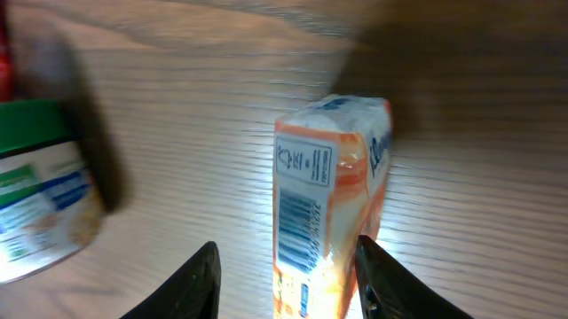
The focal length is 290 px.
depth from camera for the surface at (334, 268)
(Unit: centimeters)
8.4 centimeters
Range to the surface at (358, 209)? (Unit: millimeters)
83 millimeters
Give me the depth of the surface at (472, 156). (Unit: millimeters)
108 millimeters
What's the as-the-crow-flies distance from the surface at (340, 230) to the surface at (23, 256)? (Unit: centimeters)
15.6 centimeters
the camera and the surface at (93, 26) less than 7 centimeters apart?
No
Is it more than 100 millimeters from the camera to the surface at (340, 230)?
No
